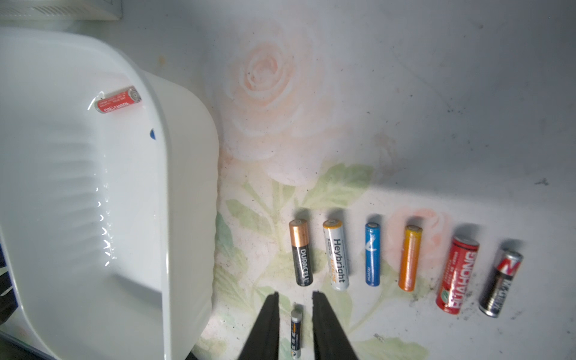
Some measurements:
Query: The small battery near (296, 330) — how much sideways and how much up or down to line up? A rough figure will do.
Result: Right 1 cm; down 10 cm
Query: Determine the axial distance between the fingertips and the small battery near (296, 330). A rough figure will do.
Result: About 4 cm
